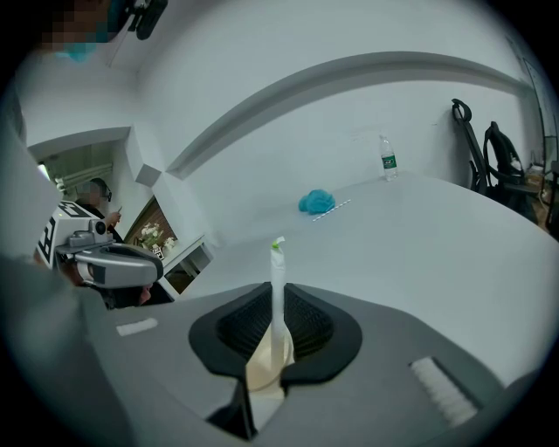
Estimate the distance between the camera and the white straw at [276, 292]. Answer: 0.101 m.
Camera distance of the spot at [376, 129]? Answer: 0.627 m.
How far does the spot at [365, 167] lie from the point of view of this shot? Answer: 0.745 m.
Need to know the nearer one: the spot at [245, 245] or the spot at [214, 201]. Answer: The spot at [245, 245].
